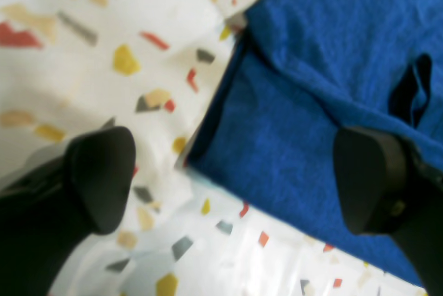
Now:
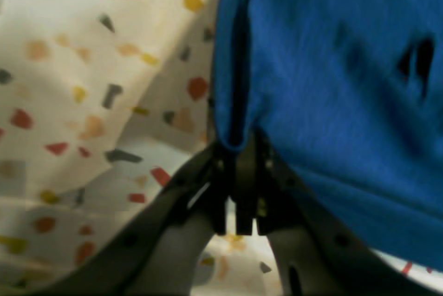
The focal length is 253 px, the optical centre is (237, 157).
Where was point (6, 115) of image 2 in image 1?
out of view
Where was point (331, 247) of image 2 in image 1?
on the gripper
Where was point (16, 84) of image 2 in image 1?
out of view
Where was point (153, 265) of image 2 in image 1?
on the gripper
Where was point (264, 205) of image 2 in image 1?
on the gripper
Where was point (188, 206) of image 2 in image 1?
on the gripper
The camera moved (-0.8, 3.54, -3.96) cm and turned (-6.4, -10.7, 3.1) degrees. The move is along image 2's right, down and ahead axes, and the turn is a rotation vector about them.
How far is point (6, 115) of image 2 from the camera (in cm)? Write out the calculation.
In image 1: out of view, so can't triangulate
Estimated depth ≈ 12.4 cm
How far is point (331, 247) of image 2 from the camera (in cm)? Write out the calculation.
In image 1: it moves with the camera, so can't triangulate
Estimated depth ≈ 6.1 cm
